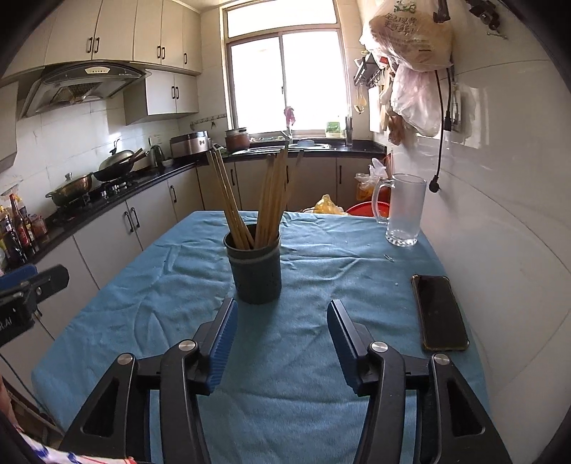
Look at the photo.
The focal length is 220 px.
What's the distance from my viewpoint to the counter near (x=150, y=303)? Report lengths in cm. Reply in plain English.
Measured from the camera, the counter near (x=150, y=303) is 33.1 centimetres away.
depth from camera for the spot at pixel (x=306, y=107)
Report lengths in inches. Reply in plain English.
From the viewpoint of this photo, the spot at pixel (x=306, y=107) is 68.2 inches away.
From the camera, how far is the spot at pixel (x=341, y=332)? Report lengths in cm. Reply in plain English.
The distance from the camera to the spot at pixel (x=341, y=332) is 9.0 centimetres.
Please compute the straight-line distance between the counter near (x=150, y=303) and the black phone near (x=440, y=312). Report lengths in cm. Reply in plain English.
The real-world distance between the counter near (x=150, y=303) and the black phone near (x=440, y=312) is approximately 48.1 centimetres.
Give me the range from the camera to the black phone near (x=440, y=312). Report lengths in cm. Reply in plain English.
The black phone near (x=440, y=312) sits 26.0 centimetres from the camera.
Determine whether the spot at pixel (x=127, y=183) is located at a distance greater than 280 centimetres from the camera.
no
